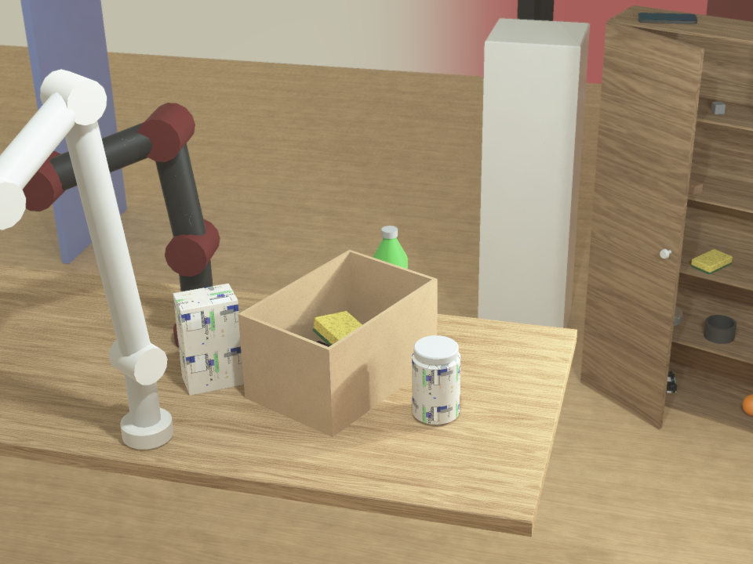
1. Camera distance of the surface at x=212, y=386, in feet? Answer in JSON.
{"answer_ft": 7.0}
2. Straight-line distance, the box located at x=209, y=338 to the jar located at x=435, y=380, in feet? Answer in JSON.
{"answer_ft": 1.3}
3. How far does the camera sit from the box located at x=209, y=338, in feet? Answer in JSON.
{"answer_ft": 6.9}
4. please estimate depth for the jar located at x=435, y=380
Report lengths in feet. Answer in JSON.
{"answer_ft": 6.6}
5. Depth estimate for the surface at x=416, y=327, please. Report lengths in feet. Answer in JSON.
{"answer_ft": 7.0}
6. Camera distance of the surface at x=234, y=372, in feet? Answer in JSON.
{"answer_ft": 7.1}
7. At what distance from the camera does the surface at x=251, y=380 appear, in feet? Answer in JSON.
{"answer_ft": 6.9}
